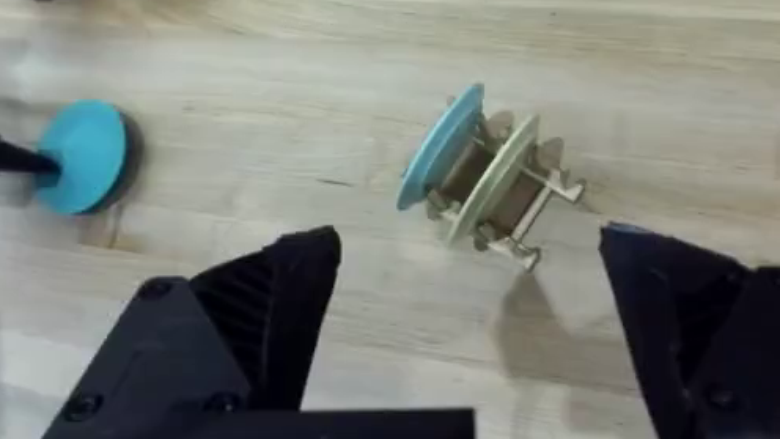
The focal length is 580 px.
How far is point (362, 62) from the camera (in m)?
0.54
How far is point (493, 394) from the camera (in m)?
0.46
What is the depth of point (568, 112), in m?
0.50
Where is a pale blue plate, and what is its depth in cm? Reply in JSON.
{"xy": [450, 136], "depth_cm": 39.6}
